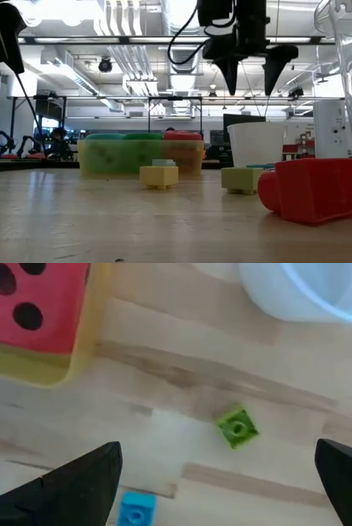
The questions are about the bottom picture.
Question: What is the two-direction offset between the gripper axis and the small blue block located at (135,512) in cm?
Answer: Left: 7.1 centimeters / down: 12.6 centimeters.

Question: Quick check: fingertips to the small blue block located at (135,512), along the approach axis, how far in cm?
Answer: 11.0 centimeters.

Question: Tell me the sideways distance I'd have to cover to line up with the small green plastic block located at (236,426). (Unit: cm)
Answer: Right: 2.4 centimeters.

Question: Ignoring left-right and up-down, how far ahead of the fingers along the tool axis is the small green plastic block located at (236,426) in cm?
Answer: 13.7 centimeters.

